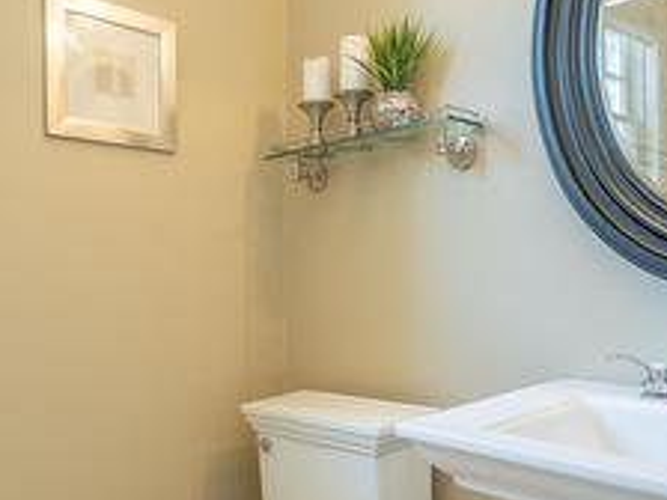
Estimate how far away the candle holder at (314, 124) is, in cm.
161.6
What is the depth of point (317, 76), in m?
1.567
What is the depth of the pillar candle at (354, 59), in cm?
151.2
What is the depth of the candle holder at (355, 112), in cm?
154.6
